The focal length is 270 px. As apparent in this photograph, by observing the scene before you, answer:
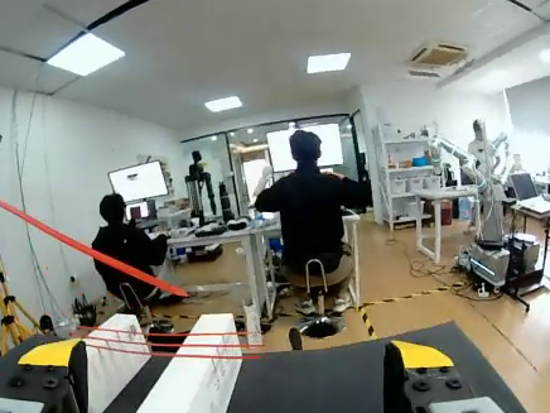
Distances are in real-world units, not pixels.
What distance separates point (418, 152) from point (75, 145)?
526.6cm

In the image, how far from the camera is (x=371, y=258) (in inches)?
121.32

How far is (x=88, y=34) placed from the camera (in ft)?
4.83

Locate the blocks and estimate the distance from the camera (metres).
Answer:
(198, 395), 0.255 metres

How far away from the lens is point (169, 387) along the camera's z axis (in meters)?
0.26

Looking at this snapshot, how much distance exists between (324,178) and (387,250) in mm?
2146

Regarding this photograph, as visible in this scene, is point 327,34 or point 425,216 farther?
point 425,216

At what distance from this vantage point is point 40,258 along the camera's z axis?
185.9cm

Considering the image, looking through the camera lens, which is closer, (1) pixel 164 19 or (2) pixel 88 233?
(1) pixel 164 19

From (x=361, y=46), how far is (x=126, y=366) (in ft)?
12.09

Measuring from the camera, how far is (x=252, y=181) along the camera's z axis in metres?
5.89

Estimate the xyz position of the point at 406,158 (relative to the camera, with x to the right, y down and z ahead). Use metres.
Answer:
(2.321, -0.865, 4.207)

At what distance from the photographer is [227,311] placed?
7.310 feet

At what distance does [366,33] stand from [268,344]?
3297 millimetres

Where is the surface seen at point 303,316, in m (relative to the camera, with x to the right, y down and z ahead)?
(0.249, 0.877, 2.018)

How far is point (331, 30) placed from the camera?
96.91 inches

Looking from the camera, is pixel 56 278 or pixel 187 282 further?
pixel 187 282

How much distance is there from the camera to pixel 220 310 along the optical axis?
2.26 meters
